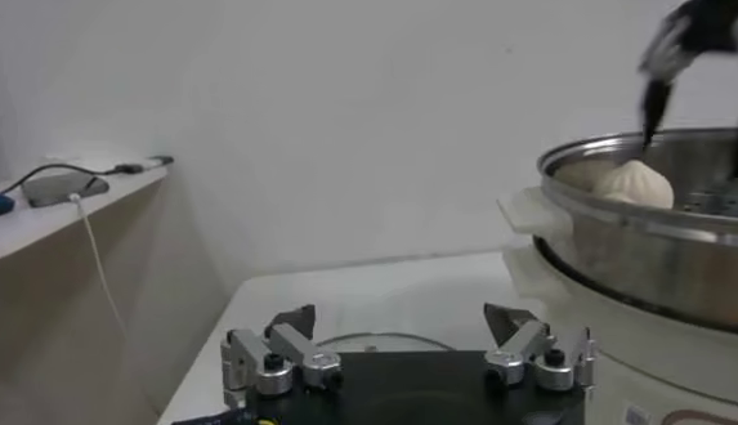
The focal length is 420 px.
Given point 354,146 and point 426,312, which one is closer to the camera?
point 426,312

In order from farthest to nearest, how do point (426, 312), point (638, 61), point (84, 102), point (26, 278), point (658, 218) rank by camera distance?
point (26, 278) → point (84, 102) → point (638, 61) → point (426, 312) → point (658, 218)

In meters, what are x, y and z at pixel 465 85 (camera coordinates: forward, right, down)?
(0.647, 0.149, -0.195)

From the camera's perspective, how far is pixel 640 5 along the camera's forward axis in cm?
59.8

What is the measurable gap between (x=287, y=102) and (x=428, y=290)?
14.26 inches

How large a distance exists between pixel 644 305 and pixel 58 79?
0.824 meters

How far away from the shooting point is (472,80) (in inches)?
25.36

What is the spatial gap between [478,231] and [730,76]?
44.5cm

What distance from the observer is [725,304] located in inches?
9.63

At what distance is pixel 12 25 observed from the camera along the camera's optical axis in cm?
64.6

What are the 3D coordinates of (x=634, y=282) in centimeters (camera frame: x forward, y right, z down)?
(28.2, 18.0, 4.8)

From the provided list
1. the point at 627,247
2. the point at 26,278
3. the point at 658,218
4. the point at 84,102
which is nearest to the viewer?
the point at 658,218

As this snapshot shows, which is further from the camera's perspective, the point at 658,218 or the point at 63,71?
the point at 63,71

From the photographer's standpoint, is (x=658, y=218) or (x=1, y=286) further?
(x=1, y=286)

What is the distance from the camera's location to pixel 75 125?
0.690 m

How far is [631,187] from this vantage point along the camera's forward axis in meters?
0.418

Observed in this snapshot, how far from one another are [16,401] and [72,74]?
67.3 cm

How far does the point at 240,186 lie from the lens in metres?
0.712

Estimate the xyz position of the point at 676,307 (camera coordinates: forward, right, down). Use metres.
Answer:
(0.264, 0.197, 0.061)

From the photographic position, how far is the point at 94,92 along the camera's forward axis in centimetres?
67.2

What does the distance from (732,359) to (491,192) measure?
1.521 feet

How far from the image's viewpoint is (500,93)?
64.9 cm

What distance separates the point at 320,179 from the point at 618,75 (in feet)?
1.616
